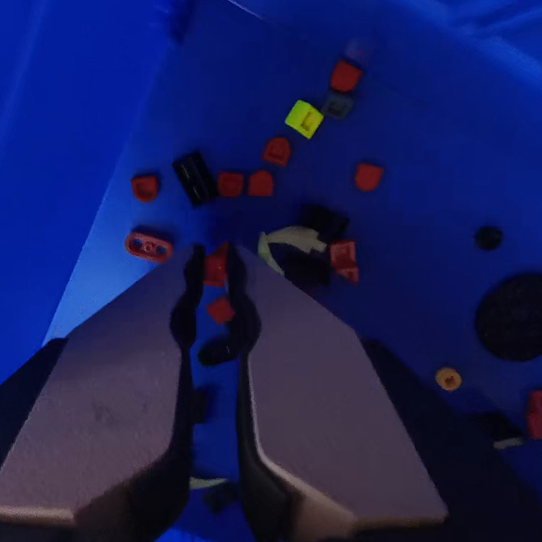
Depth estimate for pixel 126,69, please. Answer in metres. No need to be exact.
Somewhere near 0.12 m.
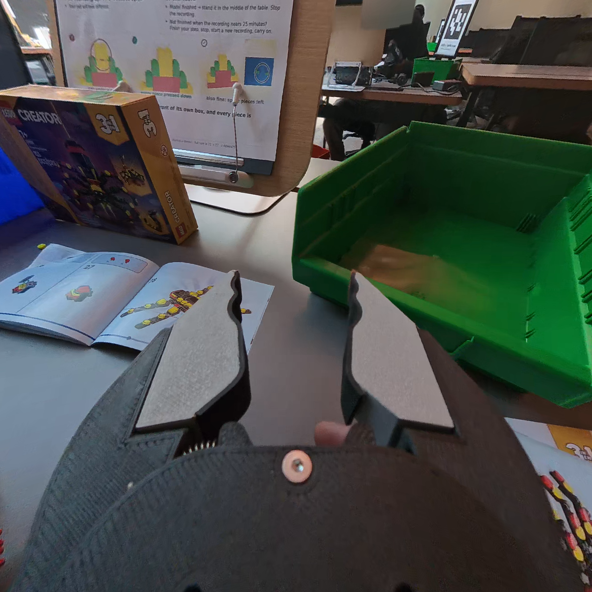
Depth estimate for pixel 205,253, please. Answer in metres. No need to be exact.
Somewhere near 0.30 m.
